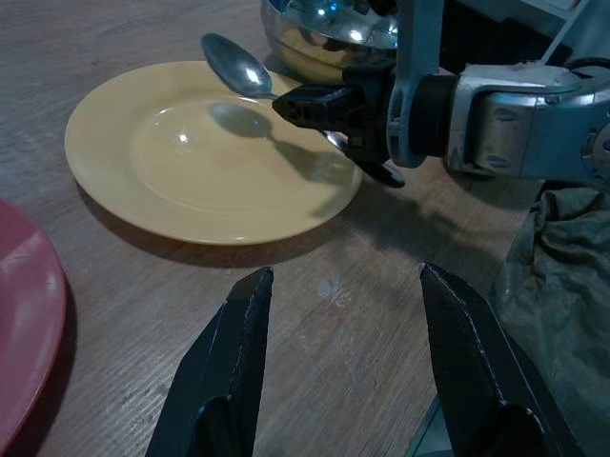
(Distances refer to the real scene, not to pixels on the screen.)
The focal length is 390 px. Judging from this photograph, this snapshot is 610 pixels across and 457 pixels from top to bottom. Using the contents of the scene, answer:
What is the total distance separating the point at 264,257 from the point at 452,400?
0.18 metres

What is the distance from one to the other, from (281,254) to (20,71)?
281 millimetres

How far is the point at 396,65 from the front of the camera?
8.69 inches

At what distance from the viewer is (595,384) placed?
2.123 feet

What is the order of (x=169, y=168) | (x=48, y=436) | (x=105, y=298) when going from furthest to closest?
(x=169, y=168)
(x=105, y=298)
(x=48, y=436)

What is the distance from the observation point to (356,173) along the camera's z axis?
0.31 metres

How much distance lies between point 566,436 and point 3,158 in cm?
32.6

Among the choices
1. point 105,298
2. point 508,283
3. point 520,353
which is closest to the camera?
point 520,353

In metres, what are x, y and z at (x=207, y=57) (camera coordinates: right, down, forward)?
(-0.088, -0.146, 0.336)

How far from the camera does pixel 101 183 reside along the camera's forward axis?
0.24 meters

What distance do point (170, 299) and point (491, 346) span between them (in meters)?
0.19

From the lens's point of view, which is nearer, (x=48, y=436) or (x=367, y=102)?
(x=48, y=436)

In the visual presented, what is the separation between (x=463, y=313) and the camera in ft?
0.27

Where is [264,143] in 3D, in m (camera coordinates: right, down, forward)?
(-0.037, -0.069, 0.325)

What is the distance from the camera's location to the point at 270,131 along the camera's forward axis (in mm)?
336

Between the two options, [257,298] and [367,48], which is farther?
[367,48]

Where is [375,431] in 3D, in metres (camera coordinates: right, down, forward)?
(0.033, 0.105, 0.198)

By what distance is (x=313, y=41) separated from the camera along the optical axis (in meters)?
0.35

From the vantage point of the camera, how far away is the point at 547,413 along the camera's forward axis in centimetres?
6.4

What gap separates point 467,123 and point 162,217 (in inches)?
7.30

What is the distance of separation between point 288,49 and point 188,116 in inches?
4.80

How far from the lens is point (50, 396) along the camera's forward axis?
0.579ft
